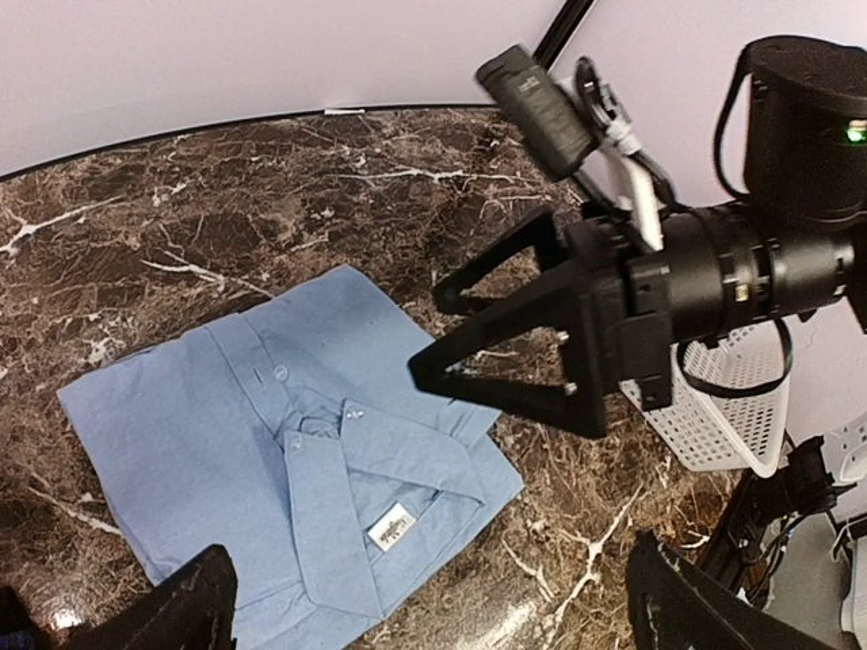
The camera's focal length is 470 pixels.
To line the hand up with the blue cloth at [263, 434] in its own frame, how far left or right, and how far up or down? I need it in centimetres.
left: 11.2 cm / down: 10.3 cm
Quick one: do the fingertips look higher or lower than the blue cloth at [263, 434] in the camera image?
lower
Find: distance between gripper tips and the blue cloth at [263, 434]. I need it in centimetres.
roughly 23.7 cm
